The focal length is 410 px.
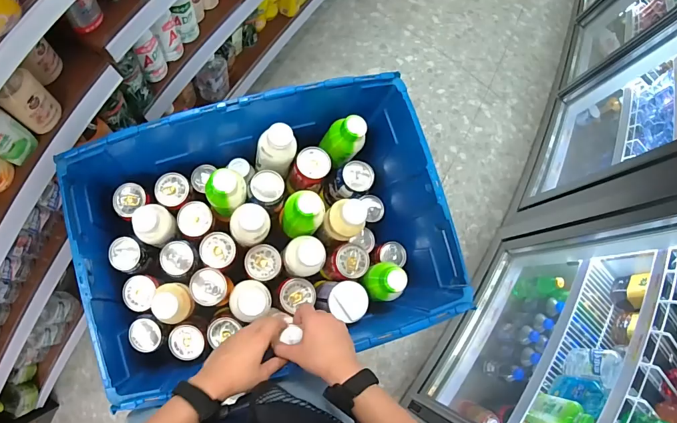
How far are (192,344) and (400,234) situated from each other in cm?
43.9

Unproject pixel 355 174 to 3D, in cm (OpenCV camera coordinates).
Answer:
(2.9, -6.2, 69.1)

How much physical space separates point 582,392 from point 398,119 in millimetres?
736

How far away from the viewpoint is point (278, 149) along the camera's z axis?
25.51 inches

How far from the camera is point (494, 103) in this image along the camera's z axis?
63.58 inches

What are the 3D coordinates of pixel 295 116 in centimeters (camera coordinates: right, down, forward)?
(-7.3, -16.9, 71.7)

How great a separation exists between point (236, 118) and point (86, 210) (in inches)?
12.01

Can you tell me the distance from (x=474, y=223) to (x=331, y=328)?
3.657ft

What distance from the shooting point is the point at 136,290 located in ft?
1.943

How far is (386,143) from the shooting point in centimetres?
78.8

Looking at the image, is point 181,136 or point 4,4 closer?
point 4,4

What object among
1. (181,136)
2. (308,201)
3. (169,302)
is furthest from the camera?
(181,136)

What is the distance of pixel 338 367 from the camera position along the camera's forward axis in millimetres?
461

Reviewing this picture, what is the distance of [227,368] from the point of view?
0.435 metres

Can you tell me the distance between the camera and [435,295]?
69.3 cm

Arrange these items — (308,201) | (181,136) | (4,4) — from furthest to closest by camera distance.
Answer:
1. (181,136)
2. (308,201)
3. (4,4)

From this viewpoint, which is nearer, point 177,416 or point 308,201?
point 177,416

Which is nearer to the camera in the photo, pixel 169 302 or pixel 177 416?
pixel 177 416

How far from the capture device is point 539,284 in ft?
3.750

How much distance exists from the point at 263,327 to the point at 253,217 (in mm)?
177

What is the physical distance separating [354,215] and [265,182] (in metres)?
0.157

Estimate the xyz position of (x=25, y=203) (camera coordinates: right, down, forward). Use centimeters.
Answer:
(-51.7, -3.0, 54.4)

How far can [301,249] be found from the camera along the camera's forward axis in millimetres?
621
